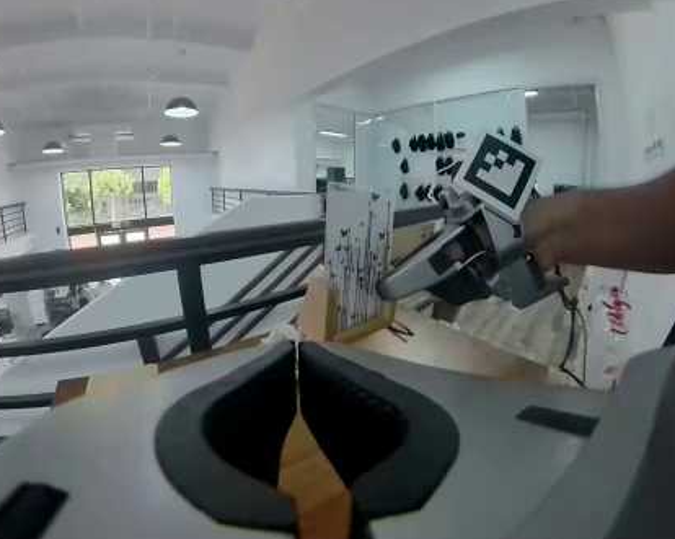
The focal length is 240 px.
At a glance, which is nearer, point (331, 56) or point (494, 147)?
point (494, 147)

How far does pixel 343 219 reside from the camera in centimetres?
20.9

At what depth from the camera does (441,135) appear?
3323mm

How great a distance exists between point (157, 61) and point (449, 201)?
17.207 feet

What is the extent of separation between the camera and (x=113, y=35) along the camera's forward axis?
157.0 cm

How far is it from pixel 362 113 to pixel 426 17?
112.81 inches

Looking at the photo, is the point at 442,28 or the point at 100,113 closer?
the point at 442,28

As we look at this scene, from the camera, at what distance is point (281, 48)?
252.5 cm

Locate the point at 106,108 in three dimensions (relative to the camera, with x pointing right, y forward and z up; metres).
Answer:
(-4.971, 3.170, 3.392)

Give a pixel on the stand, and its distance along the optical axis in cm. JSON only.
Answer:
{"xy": [357, 251], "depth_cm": 23.0}

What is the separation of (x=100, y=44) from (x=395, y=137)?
5.16 meters

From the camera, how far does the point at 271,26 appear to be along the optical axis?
2504 mm

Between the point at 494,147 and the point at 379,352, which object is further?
the point at 379,352

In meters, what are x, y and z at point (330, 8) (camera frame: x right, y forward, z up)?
(0.057, 1.760, 2.742)

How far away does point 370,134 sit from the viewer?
4148 millimetres

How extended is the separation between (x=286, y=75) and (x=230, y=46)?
4.763 feet

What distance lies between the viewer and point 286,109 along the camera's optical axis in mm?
3029

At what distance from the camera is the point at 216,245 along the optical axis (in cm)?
57.3
